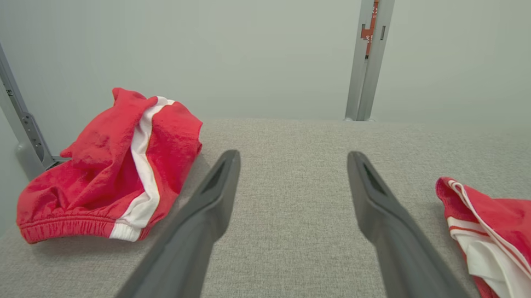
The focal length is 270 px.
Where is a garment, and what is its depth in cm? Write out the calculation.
Pixel: (106, 193)
Opposite edges: (64, 236), (182, 104)
Apparent span = sqrt((182 - 64)^2 + (236 - 104)^2) = 177 px
Actual span ≈ 16.4 cm
Depth = focal length * actual span / apparent span = 270 * 16.4 / 177 = 25.0 cm
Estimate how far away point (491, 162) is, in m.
0.36
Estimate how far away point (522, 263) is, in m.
0.19
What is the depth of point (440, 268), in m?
0.06
